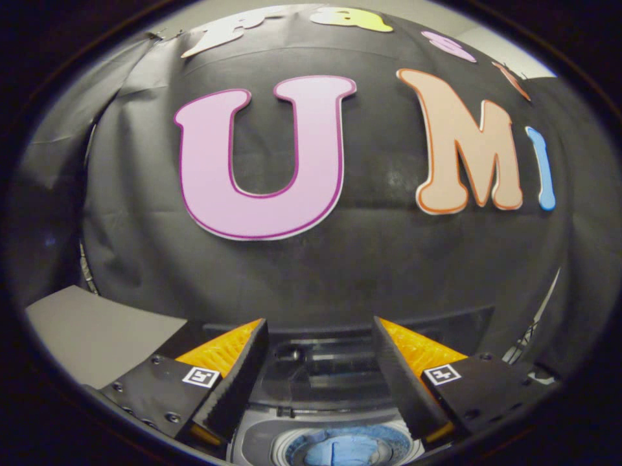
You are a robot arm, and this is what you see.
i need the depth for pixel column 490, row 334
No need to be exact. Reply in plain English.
The depth of pixel column 490, row 334 is 34 cm.
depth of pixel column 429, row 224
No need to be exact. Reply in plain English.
The photo places pixel column 429, row 224 at a depth of 30 cm.
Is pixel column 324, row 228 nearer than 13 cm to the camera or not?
No
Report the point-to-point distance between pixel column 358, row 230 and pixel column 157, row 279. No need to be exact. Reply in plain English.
A straight line from pixel column 358, row 230 to pixel column 157, row 279 would be 42 cm long.
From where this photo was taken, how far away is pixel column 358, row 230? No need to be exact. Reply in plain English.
The distance from the camera to pixel column 358, row 230 is 31 cm.
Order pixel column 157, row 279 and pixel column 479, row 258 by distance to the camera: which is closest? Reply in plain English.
In the comparison between pixel column 157, row 279 and pixel column 479, row 258, the closer to the camera is pixel column 479, row 258.
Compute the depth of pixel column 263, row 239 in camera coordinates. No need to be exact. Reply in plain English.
Relative to the camera, pixel column 263, row 239 sits at a depth of 32 cm.
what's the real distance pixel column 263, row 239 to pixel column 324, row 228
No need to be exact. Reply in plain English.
The distance separating pixel column 263, row 239 and pixel column 324, row 228 is roughly 10 cm.
